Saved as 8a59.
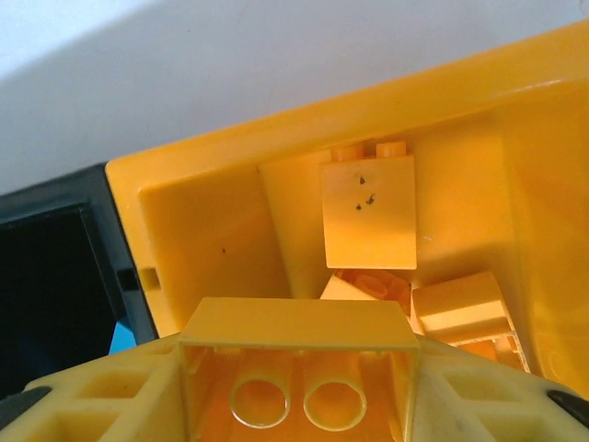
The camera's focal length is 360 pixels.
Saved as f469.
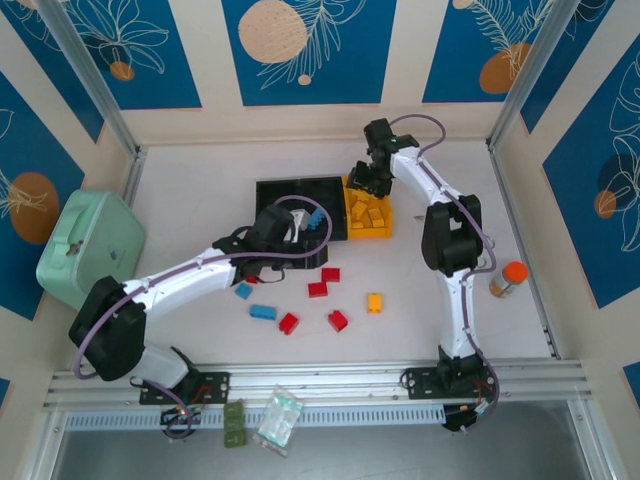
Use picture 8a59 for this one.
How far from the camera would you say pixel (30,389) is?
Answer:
6.4 cm.
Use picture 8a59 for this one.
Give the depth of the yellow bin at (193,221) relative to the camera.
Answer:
11.6 cm.
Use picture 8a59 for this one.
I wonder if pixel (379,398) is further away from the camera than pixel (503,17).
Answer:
No.
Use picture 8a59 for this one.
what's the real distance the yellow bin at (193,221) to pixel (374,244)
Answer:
6.1 cm.
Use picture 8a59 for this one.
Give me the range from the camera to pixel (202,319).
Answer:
7.8 cm.
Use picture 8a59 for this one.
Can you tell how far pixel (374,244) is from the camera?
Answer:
12.6 cm.
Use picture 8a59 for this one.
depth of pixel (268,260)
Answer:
16.0 cm.
